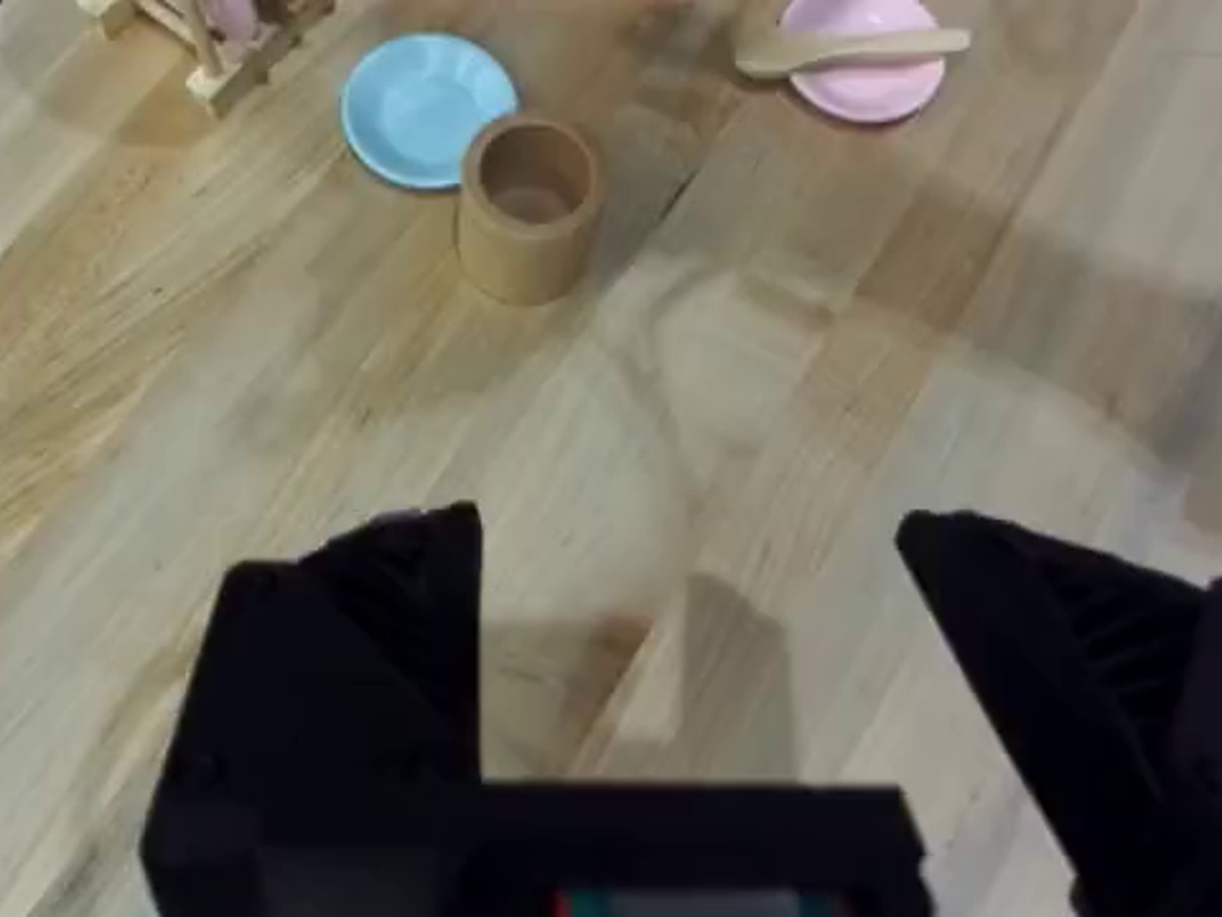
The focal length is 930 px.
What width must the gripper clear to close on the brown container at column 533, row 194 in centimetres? 5.4cm
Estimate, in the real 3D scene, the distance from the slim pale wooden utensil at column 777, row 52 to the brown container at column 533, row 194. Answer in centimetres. 13.6cm
